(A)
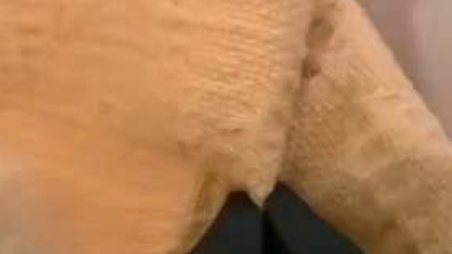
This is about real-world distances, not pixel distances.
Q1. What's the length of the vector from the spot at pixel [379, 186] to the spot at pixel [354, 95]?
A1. approximately 19 mm

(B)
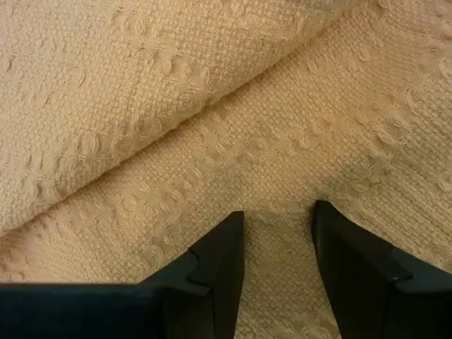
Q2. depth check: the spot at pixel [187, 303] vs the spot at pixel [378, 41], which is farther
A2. the spot at pixel [378, 41]

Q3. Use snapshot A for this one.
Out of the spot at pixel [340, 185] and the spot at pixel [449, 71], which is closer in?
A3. the spot at pixel [340, 185]

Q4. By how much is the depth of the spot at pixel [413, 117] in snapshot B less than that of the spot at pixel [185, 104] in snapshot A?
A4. 24 mm

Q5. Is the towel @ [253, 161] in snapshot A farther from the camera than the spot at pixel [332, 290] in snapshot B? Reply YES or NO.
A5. YES

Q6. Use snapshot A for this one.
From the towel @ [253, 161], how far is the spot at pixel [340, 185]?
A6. approximately 18 mm

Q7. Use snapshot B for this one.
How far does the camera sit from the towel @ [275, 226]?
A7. approximately 101 mm

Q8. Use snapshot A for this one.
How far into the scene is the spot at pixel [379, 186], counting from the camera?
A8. approximately 106 mm

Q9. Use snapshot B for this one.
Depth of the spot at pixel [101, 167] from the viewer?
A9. approximately 113 mm

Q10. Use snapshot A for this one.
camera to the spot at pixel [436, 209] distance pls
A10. approximately 104 mm

